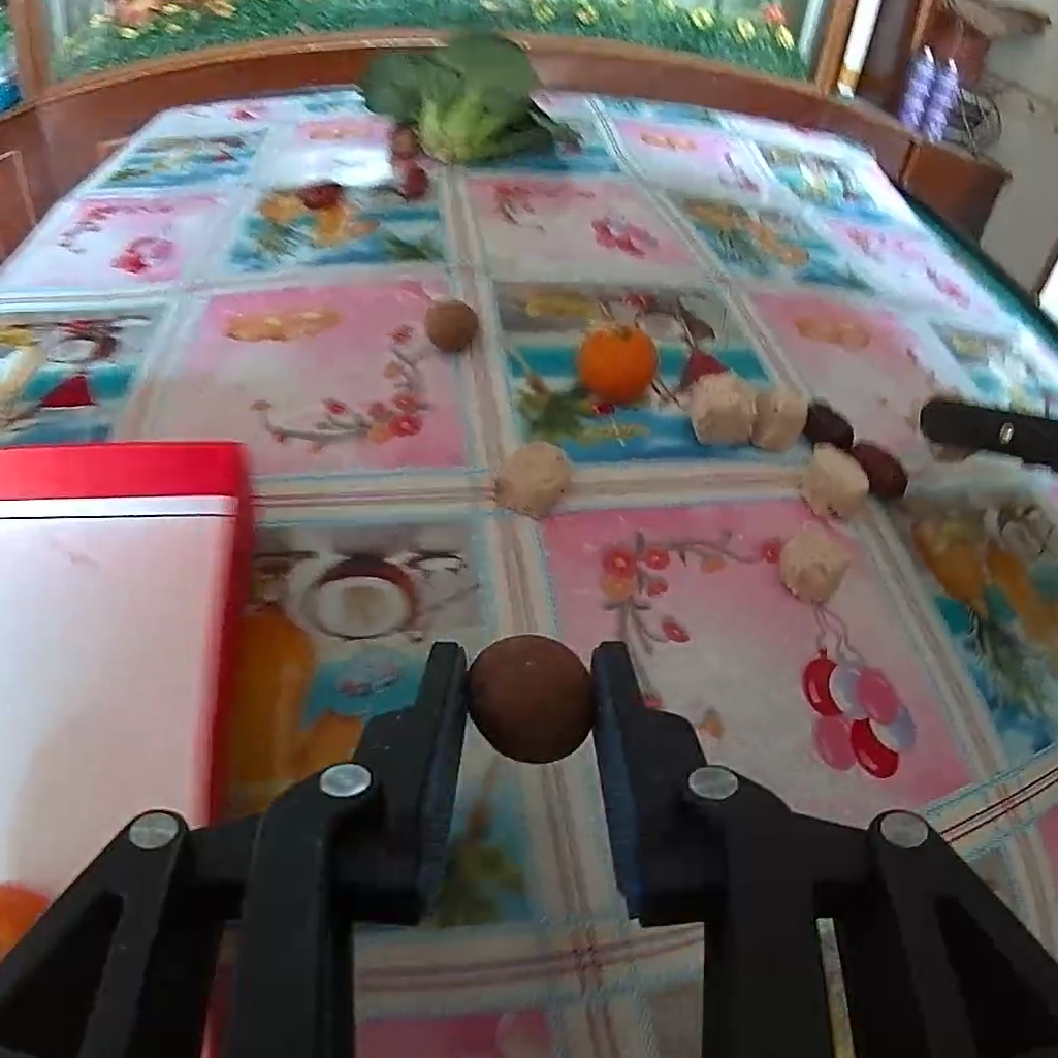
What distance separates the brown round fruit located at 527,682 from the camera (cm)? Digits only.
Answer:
10.9
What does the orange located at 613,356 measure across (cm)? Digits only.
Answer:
3.2
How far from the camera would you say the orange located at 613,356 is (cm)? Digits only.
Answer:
24.1
